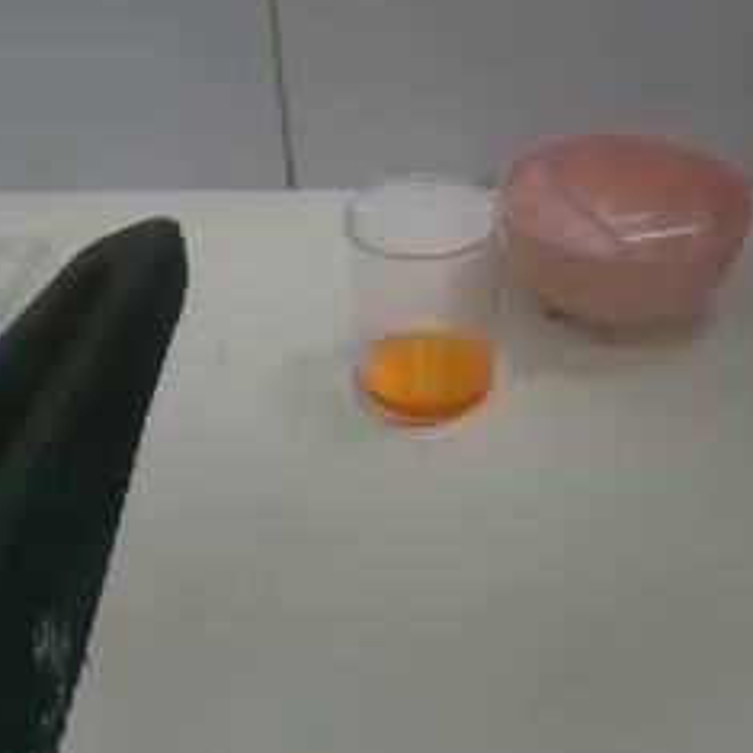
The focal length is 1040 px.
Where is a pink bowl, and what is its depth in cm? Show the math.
Location: (626, 206)
Endpoints: (504, 230), (744, 230)
Apparent size = 744 − 504 = 240 px
True size ≈ 14.0 cm
Distance = focal length × true size / apparent size = 1040 × 14.0 / 240 = 60.7 cm
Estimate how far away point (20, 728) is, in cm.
8.0
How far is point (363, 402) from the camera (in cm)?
56.4
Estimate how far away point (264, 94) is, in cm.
70.1
